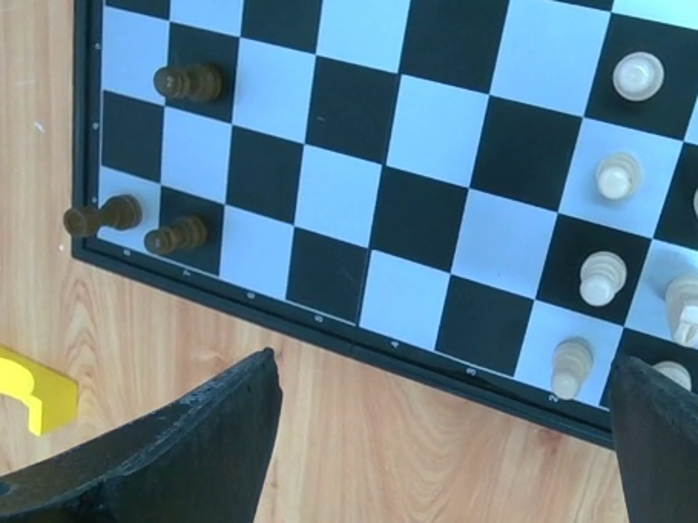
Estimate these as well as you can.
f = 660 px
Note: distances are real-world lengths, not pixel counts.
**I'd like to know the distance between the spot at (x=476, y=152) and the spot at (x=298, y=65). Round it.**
8 centimetres

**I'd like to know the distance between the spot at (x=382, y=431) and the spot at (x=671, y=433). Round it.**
23 centimetres

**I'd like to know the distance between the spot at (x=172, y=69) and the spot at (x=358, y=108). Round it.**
7 centimetres

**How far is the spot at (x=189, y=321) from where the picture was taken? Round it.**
36 centimetres

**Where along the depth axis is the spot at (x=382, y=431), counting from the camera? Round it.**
32 centimetres

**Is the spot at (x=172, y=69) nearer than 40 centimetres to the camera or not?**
yes

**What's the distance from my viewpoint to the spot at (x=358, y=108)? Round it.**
27 centimetres

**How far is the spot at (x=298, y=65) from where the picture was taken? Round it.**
27 centimetres

